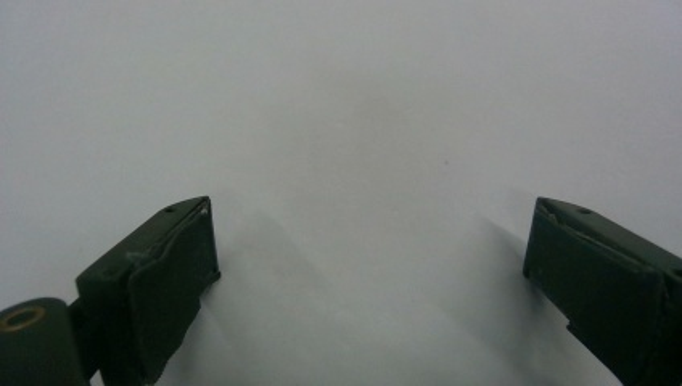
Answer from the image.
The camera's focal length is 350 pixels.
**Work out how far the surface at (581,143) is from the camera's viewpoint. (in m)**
0.122 m.

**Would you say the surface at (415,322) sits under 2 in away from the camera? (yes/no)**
no

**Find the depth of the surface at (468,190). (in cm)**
11.2 cm or so.

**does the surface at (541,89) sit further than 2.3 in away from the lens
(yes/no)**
yes

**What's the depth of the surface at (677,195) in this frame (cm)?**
11.4 cm.

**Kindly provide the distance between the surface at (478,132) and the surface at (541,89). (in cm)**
About 3.5 cm.

